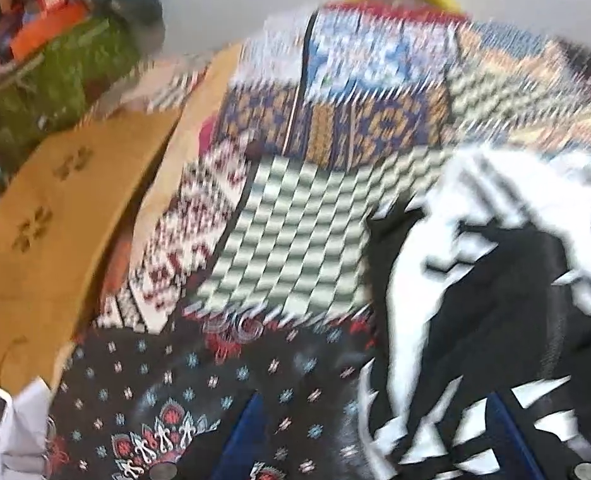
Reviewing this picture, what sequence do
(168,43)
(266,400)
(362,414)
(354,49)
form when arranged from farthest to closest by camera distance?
(168,43) → (354,49) → (266,400) → (362,414)

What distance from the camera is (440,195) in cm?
25.7

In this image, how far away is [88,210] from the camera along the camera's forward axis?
45.1 cm

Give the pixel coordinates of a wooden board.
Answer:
(39, 261)

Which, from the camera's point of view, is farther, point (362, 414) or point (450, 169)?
point (450, 169)

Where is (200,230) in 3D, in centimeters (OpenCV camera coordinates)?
(-8.5, -1.0, 33.9)

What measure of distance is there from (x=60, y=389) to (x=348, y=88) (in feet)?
1.408

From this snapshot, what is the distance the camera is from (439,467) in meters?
0.134

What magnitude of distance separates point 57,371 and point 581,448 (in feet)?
1.034

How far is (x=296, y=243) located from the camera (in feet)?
1.052

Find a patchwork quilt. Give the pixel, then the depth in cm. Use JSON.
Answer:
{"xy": [310, 218], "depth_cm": 34.7}

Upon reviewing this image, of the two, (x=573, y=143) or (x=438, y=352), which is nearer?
(x=438, y=352)

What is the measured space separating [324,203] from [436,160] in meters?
0.110

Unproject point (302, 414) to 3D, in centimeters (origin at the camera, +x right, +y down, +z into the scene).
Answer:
(0.1, 9.0, 18.8)

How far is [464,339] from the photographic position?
0.167m

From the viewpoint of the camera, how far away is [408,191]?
1.023ft

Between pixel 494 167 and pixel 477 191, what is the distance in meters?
0.030

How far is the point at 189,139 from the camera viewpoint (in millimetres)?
455

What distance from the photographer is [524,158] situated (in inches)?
9.83
